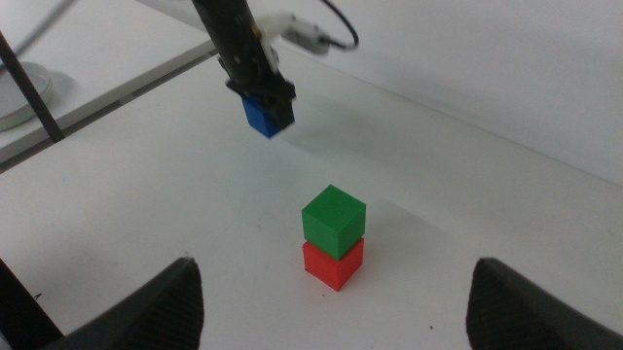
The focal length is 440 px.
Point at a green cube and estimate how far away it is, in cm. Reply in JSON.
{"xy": [334, 214], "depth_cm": 45.4}
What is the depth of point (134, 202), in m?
0.619
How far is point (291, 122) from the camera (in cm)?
63.2
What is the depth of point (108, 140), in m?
0.710
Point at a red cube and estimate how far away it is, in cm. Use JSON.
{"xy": [332, 270], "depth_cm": 48.8}
